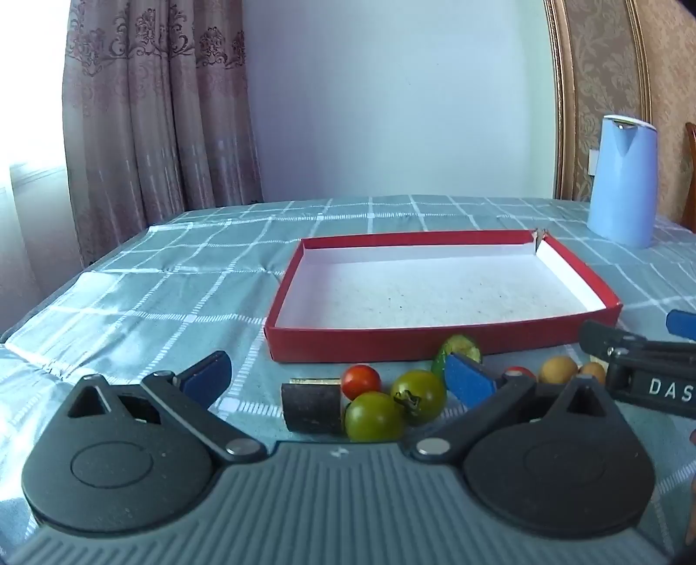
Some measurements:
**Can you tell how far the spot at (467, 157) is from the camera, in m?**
The camera is 1.074 m from the spot at (467, 157).

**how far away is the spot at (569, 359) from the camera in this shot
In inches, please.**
Looks like 7.2 in.

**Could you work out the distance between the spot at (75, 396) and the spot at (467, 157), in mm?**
Around 1242 mm, point to point.

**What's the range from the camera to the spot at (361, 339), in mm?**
About 227 mm from the camera.

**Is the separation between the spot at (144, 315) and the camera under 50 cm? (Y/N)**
Y

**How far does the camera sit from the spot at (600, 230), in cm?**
The camera is 44.9 cm from the spot at (600, 230).

